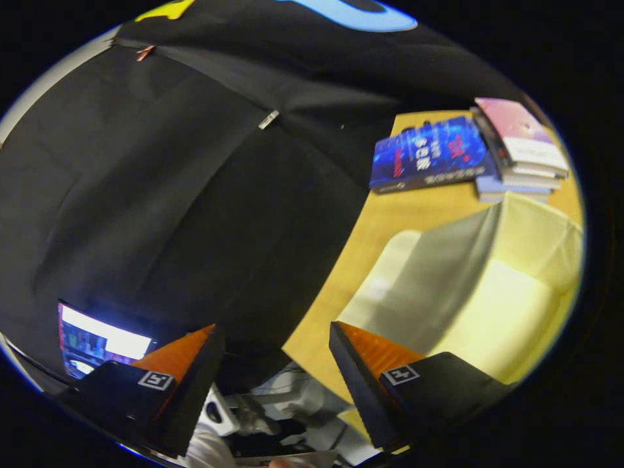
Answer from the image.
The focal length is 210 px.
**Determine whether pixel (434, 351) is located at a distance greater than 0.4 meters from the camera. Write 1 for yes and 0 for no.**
0

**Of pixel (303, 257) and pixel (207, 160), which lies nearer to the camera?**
pixel (207, 160)

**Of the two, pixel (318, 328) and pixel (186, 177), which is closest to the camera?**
pixel (318, 328)

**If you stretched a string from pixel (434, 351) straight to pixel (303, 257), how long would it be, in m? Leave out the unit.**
0.702

